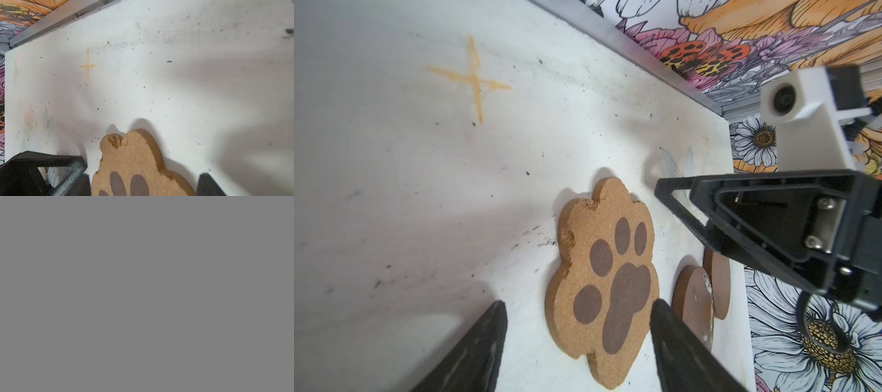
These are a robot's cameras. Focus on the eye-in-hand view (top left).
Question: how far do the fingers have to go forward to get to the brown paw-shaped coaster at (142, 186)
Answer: 3 centimetres

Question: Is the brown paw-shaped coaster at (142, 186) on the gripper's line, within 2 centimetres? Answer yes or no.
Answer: no

